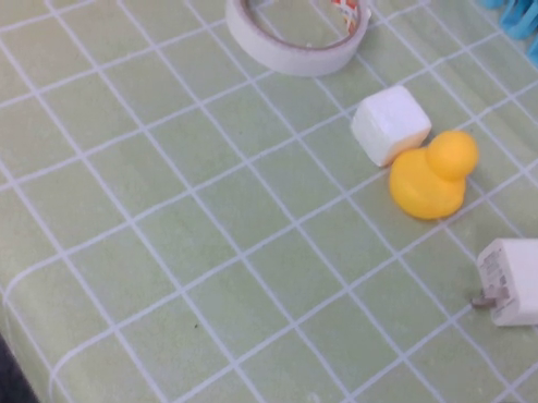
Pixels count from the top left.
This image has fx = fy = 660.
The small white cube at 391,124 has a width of 44 mm.
